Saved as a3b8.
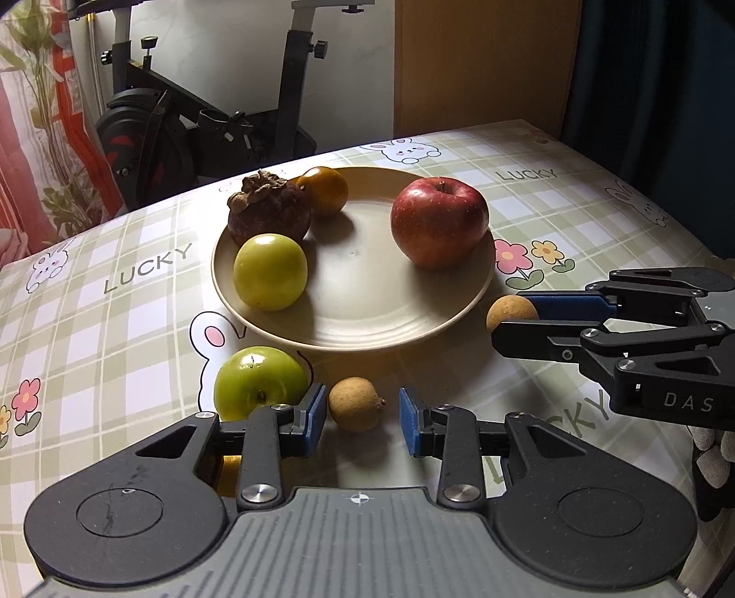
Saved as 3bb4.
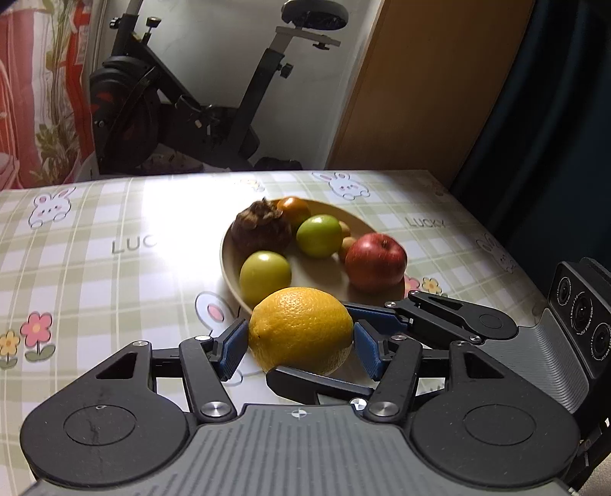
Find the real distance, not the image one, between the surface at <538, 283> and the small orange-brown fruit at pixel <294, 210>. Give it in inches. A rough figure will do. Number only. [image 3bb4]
20
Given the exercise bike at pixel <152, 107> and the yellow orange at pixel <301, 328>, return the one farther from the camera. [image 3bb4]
exercise bike
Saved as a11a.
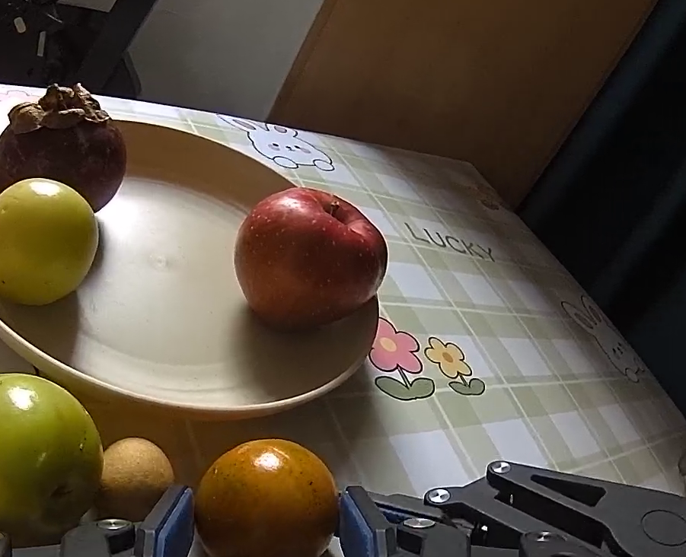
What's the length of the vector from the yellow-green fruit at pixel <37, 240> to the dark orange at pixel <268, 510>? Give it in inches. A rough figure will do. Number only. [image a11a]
5
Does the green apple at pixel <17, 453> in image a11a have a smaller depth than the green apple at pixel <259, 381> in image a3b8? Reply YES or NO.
YES
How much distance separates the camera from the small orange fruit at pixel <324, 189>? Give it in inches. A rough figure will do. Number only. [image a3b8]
10
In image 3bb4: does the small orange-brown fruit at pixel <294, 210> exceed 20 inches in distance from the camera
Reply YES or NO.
NO
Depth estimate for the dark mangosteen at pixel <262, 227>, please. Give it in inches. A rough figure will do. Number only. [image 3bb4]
10
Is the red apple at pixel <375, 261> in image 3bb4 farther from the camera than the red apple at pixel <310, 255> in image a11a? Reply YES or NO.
YES
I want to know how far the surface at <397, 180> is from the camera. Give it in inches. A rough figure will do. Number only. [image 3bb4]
21
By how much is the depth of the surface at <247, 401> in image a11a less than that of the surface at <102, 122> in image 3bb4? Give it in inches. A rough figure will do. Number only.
25
